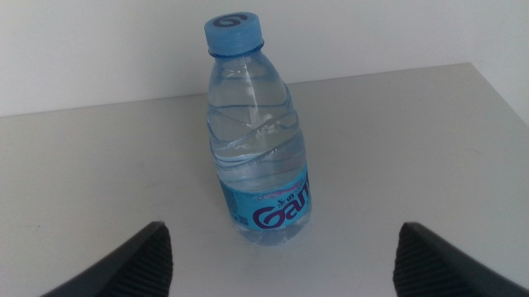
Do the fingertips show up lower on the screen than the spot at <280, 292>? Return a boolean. false
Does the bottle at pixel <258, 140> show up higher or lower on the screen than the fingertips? higher
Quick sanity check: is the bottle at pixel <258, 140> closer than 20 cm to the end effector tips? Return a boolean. true
